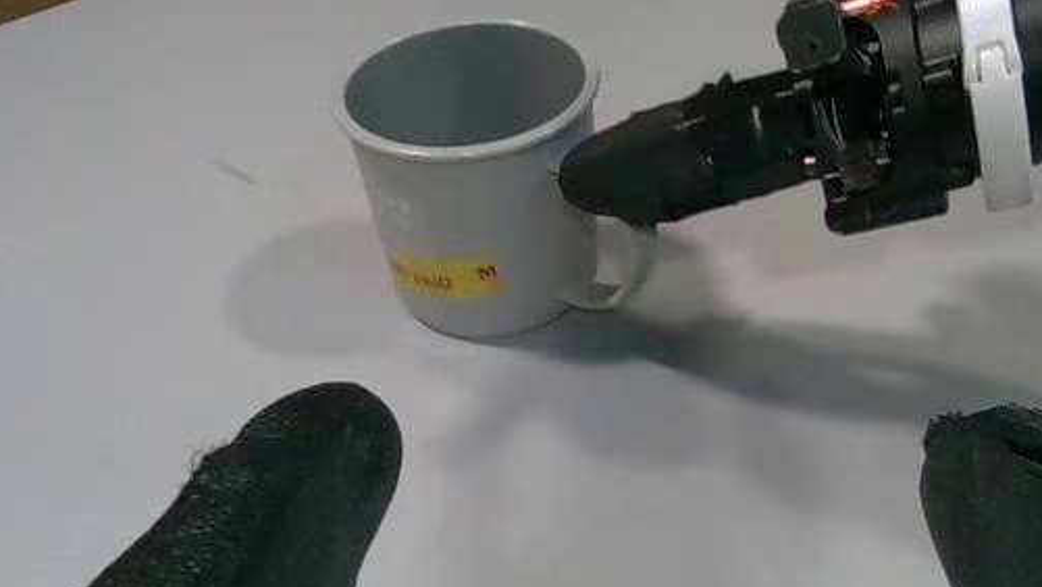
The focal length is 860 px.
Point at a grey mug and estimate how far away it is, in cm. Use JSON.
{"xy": [466, 177], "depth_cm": 25.6}
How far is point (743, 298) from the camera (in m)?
0.321
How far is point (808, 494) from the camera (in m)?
0.263
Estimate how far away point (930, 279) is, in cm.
32.4
